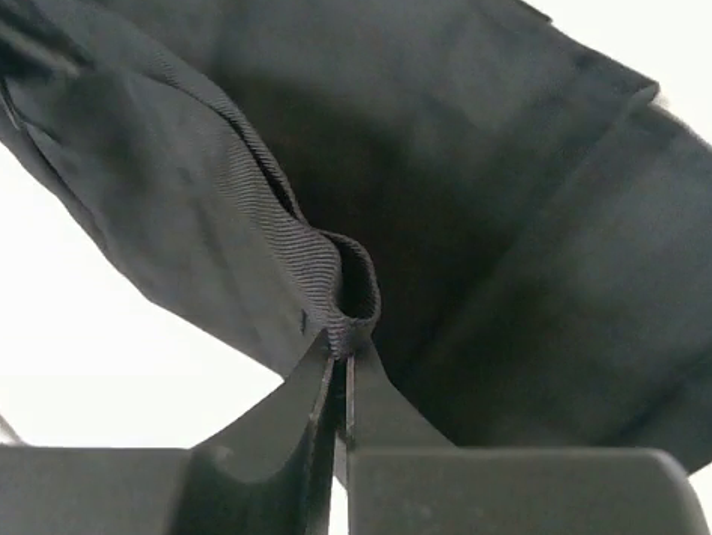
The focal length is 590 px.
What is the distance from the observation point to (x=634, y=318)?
19.0cm

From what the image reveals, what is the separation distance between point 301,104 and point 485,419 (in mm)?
155

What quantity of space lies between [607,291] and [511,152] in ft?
0.19

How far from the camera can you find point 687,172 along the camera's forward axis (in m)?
0.17

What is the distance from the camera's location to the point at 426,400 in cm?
24.4

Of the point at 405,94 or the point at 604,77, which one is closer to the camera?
the point at 604,77

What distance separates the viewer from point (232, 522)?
44mm

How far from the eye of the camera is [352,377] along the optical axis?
0.11 meters

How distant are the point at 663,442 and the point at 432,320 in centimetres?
9.3

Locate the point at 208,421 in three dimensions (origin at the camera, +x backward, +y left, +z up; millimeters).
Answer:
(-413, 103, -108)

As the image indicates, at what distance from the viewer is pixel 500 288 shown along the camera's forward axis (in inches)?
8.61

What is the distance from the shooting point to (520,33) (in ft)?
0.64

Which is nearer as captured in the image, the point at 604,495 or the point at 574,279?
the point at 604,495

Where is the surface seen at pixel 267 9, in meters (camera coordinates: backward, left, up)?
(-0.261, 0.039, 0.113)

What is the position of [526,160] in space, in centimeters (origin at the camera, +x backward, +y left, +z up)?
(-20.3, -5.9, 3.7)

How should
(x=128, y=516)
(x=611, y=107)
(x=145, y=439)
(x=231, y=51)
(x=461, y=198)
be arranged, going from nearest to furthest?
(x=128, y=516)
(x=611, y=107)
(x=461, y=198)
(x=231, y=51)
(x=145, y=439)

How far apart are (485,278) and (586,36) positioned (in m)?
0.09

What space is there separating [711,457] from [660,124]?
0.11 m

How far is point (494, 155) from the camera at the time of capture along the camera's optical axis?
0.21m

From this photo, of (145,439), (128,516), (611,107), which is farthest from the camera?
(145,439)

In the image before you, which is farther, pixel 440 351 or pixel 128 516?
pixel 440 351

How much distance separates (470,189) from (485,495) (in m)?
0.20

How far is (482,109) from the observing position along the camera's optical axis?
0.685ft
